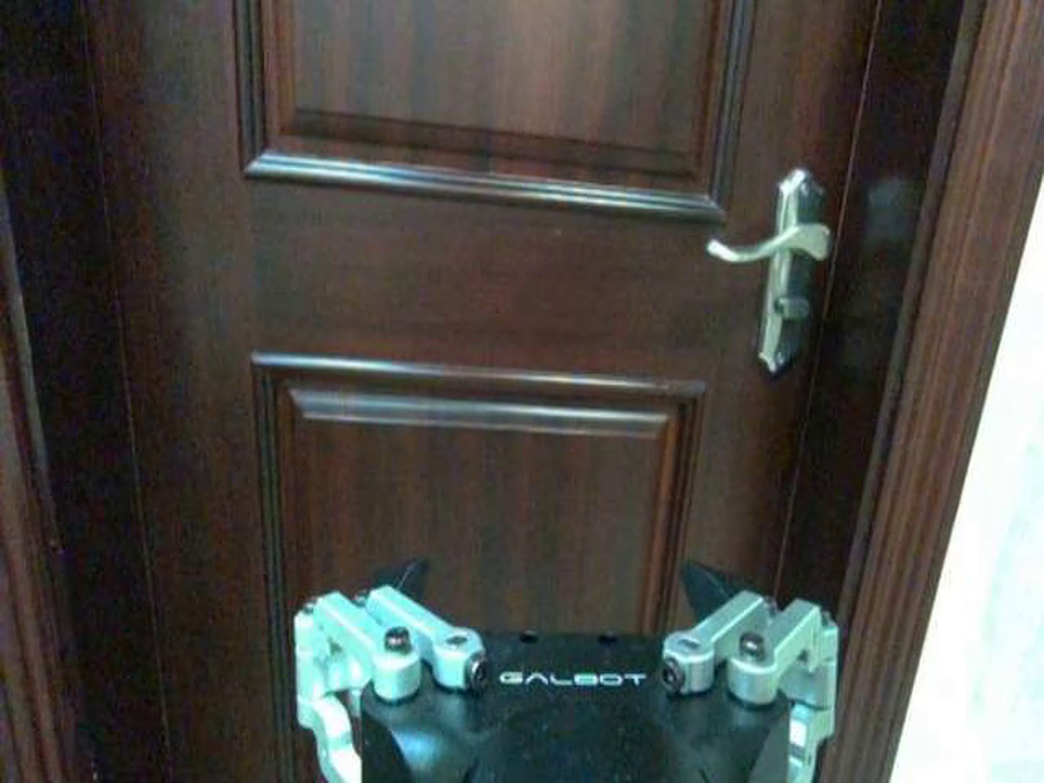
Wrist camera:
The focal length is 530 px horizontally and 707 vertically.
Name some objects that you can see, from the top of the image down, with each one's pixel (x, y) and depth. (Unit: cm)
1. silver door handle: [800, 240]; 47.6 cm
2. brown wooden door: [398, 279]; 50.2 cm

